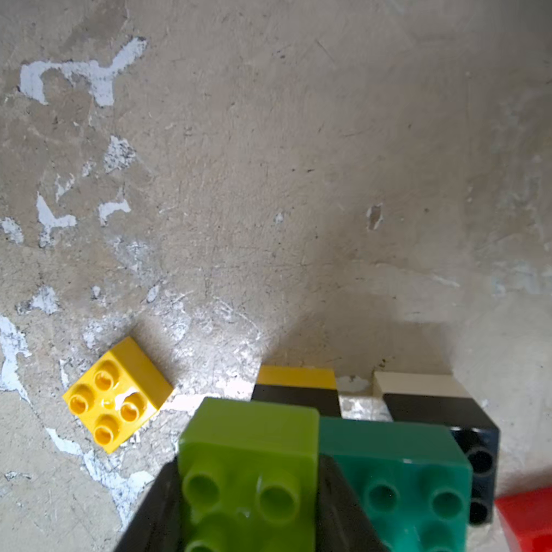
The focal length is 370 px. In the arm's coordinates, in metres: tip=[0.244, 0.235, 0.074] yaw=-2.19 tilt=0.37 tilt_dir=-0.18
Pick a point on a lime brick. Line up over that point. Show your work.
Lime brick: at (248, 445)
Where the gripper would land: (246, 480)
Error right in the image ≈ 0.003 m
Error up in the image ≈ 0.015 m
Image right, in the arm's axes = (cos(yaw), sin(yaw)) = (cos(-2.19), sin(-2.19)) = (-0.580, -0.814)
Image up, in the arm's axes = (-sin(yaw), cos(yaw)) = (0.814, -0.580)
Move = error right × image right + error up × image up = 0.003 × (-0.580, -0.814) + 0.015 × (0.814, -0.580) = (0.010, -0.011) m
Goal = tip + move = (0.244, 0.235) + (0.010, -0.011) = (0.254, 0.224) m
Distance to move = √(0.010² + (-0.011)²) = 0.015 m
Lined up before moving (within 0.02 m)? 0.015 < 0.02, so yes
